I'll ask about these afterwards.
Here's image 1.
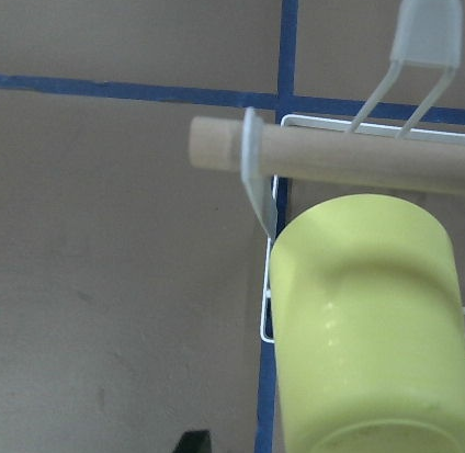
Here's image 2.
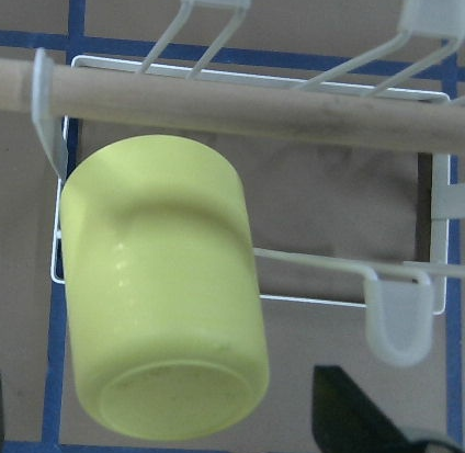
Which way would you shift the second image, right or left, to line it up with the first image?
right
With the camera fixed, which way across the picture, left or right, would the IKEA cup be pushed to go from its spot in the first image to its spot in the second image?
left
